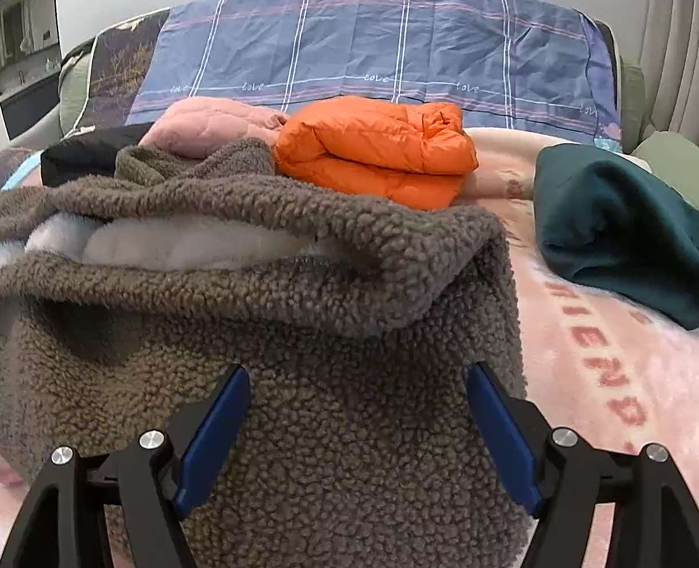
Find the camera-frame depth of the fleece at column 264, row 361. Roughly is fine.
Roughly 125 mm
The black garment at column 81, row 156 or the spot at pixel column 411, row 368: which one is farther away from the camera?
The black garment at column 81, row 156
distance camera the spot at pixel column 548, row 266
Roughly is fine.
Roughly 297 mm
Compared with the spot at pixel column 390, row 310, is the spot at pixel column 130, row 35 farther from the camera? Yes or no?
Yes
